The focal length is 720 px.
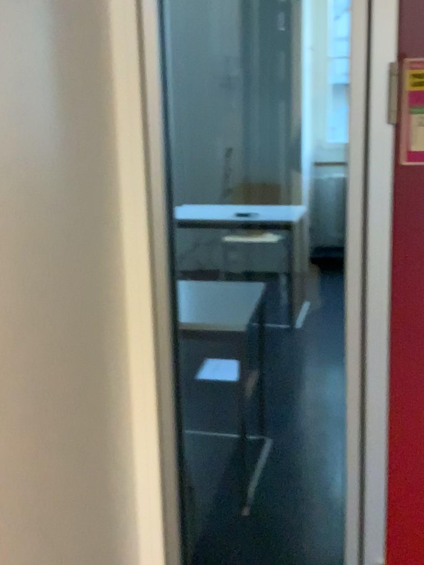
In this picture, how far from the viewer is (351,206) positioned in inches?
60.6

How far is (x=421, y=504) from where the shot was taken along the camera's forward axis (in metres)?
1.66

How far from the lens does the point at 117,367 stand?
167 centimetres

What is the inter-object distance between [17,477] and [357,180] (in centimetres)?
89

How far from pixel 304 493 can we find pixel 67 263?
187 centimetres

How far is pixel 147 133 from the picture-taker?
1.59m

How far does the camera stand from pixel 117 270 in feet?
5.34

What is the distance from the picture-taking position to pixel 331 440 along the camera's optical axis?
10.9 ft

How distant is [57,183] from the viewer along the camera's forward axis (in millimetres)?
1297

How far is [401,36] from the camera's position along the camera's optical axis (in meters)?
1.40

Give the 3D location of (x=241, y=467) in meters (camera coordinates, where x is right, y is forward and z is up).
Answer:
(0.12, 3.10, -0.78)

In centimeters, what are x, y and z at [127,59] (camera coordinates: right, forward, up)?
(-18, 154, 48)

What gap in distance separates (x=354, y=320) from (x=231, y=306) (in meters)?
1.50

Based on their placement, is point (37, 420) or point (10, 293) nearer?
point (10, 293)

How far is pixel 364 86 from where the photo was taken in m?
1.45

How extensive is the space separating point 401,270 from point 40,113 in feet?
2.65

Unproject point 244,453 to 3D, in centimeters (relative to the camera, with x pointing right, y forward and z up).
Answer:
(14, 320, -75)

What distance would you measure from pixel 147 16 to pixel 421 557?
4.48 feet

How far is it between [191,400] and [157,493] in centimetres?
188
